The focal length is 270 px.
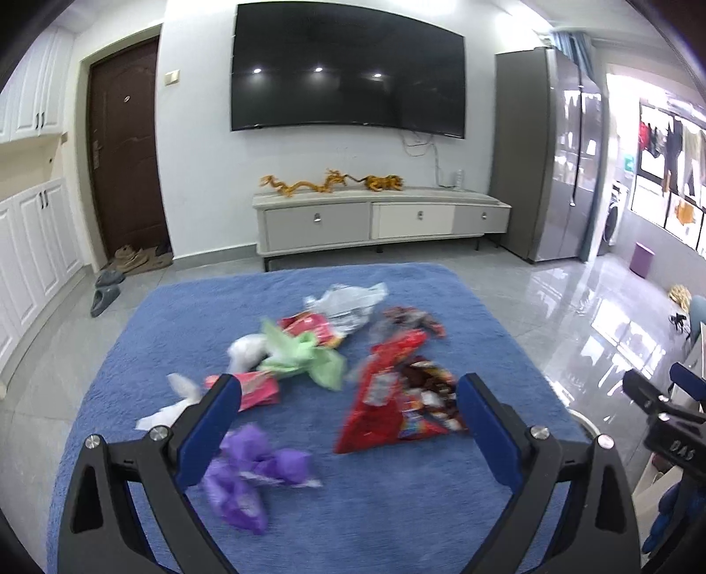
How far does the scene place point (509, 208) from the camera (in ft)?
5.747

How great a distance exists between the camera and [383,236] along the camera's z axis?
157.3cm

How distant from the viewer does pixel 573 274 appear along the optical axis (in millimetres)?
1637

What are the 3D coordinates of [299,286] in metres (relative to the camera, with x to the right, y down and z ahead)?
(-0.079, -0.018, 0.430)

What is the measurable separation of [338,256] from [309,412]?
4.741 feet

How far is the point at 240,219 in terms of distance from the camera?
4.975ft

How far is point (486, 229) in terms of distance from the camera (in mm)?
1784

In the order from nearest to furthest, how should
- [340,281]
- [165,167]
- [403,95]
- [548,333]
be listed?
[340,281] < [548,333] < [165,167] < [403,95]

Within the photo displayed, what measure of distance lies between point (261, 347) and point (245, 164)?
1443 mm

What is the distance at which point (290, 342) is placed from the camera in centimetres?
24.3

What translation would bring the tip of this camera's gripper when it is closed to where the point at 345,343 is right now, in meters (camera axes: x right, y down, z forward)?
(-0.004, 0.020, 0.193)

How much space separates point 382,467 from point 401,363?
0.115 meters

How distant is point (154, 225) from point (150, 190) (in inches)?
11.92

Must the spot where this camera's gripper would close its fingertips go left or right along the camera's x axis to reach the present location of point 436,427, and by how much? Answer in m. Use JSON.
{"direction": "right", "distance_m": 0.074}

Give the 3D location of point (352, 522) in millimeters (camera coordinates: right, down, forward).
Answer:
(2, 166, 150)

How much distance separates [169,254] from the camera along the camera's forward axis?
5.480 ft

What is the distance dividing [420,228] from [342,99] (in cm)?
93.2

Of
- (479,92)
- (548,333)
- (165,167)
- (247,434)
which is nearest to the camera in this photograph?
(247,434)

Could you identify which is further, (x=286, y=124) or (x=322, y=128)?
(x=322, y=128)

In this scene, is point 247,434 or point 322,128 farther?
point 322,128

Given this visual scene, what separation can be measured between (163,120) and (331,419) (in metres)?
1.742

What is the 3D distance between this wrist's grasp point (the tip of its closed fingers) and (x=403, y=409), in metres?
0.096

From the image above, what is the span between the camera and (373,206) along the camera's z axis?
4.744 ft

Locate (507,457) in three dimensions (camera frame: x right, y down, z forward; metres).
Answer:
(0.047, 0.048, 0.060)

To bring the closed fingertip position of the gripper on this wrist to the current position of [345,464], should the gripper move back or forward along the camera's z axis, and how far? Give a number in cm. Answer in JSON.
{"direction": "forward", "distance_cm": 6.3}

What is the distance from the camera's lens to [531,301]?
128.4 centimetres

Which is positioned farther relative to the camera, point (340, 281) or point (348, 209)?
point (348, 209)
